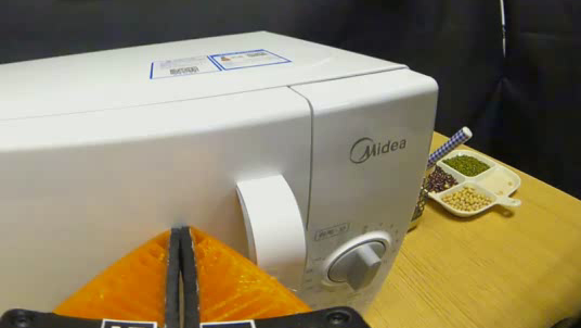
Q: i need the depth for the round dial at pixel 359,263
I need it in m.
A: 0.193m
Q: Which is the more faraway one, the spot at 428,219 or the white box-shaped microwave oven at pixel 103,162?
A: The spot at 428,219
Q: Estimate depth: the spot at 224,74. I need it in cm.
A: 17.8cm
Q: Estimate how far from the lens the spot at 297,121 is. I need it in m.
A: 0.138m
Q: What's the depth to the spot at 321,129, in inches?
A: 5.7in
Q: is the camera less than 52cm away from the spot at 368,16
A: No
